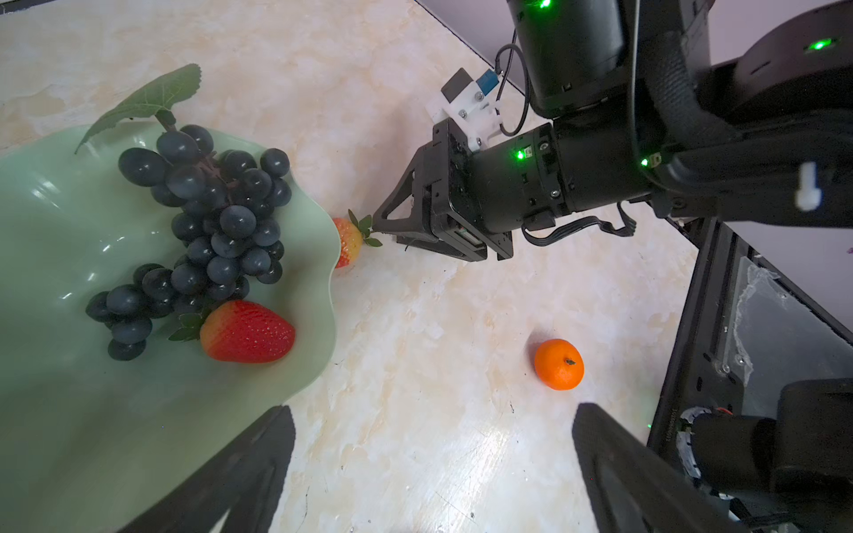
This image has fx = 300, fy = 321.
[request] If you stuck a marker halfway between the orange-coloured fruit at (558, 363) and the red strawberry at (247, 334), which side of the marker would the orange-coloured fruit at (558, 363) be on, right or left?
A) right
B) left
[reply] A)
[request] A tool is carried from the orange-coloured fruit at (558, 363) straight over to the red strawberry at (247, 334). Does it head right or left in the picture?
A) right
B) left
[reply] B)
